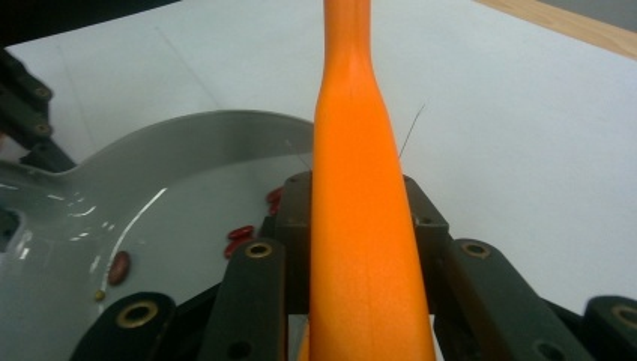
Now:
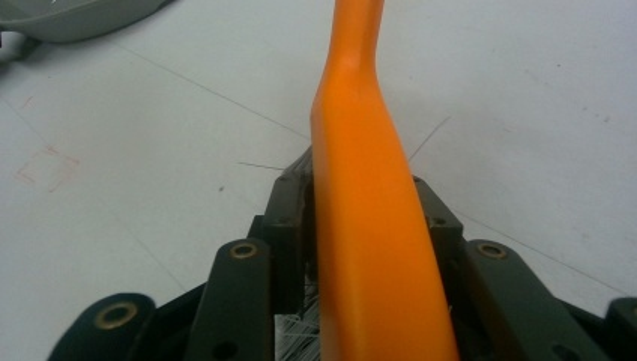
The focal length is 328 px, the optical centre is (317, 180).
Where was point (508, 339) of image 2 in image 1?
on the gripper
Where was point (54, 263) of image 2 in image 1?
out of view
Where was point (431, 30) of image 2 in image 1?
out of view
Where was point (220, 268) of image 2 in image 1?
on the gripper
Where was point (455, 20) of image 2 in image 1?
out of view
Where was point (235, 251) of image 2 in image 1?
on the gripper
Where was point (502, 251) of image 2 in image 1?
on the gripper
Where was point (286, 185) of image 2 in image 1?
on the gripper
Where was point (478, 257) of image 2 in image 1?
on the gripper
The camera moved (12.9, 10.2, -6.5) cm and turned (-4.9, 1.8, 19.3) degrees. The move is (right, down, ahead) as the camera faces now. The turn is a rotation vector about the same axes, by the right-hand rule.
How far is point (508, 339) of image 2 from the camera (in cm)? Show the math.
Same point in image 1: it moves with the camera, so can't triangulate
Depth ≈ 5.0 cm
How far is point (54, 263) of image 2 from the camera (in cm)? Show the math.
Same point in image 1: out of view, so can't triangulate
Depth ≈ 16.7 cm
